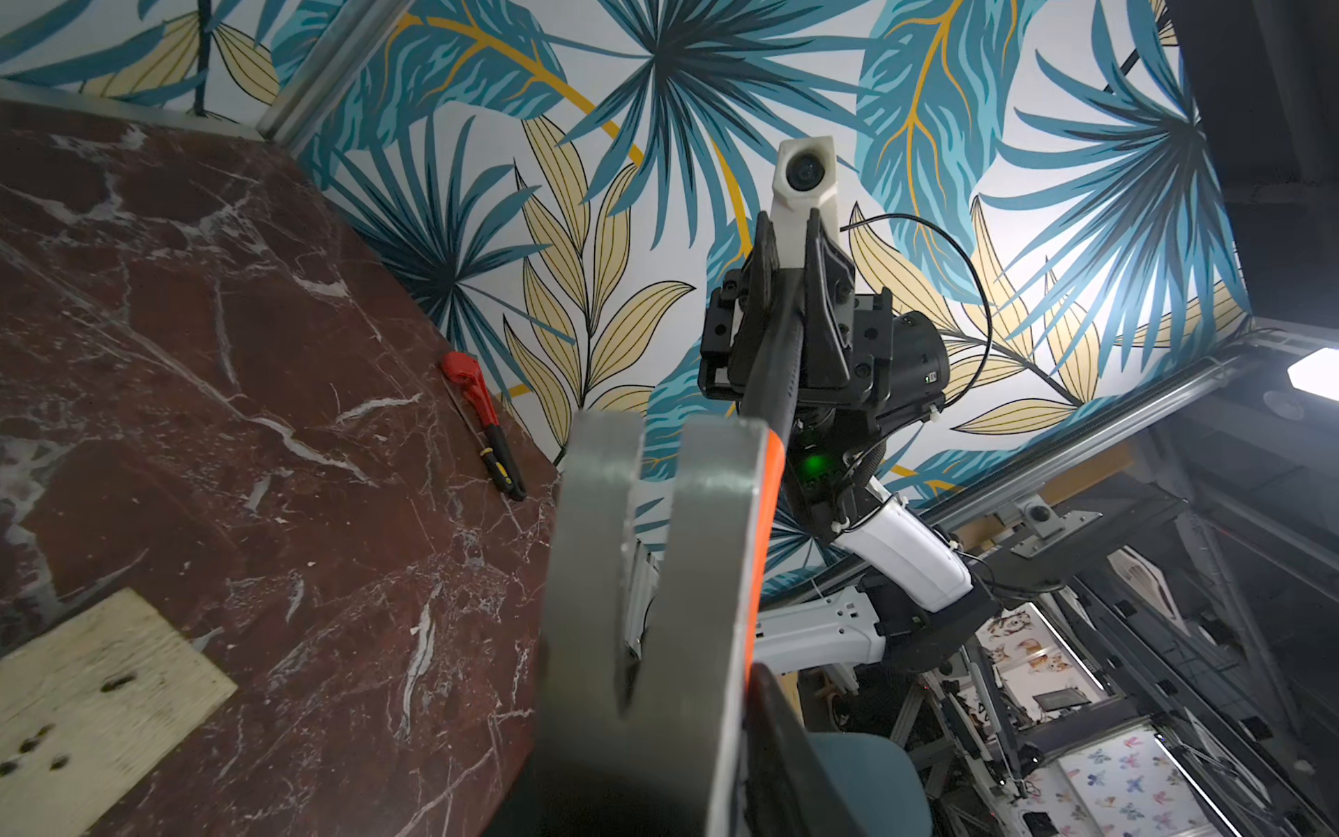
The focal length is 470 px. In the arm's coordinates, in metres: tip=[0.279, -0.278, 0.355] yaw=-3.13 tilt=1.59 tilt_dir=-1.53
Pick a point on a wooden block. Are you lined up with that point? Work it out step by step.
Wooden block: at (114, 652)
Spot straight below the gripper: below the picture
Error right in the picture: about -0.085 m
Error up in the picture: about 0.105 m
Picture right, in the arm's axes = (cos(yaw), sin(yaw)) = (cos(-3.13), sin(-3.13)) = (-1.000, -0.012)
Picture up, in the arm's axes = (-sin(yaw), cos(yaw)) = (0.012, -1.000)
Move = error right * picture right + error up * picture up = -0.085 * (-1.000, -0.012) + 0.105 * (0.012, -1.000) = (0.086, -0.104) m
New position = tip + move = (0.279, -0.278) + (0.086, -0.104) = (0.365, -0.382) m
Length of the move = sqrt(0.086^2 + (-0.104)^2) = 0.135 m
Lined up (within 0.02 m)? 0.135 >= 0.02, so no
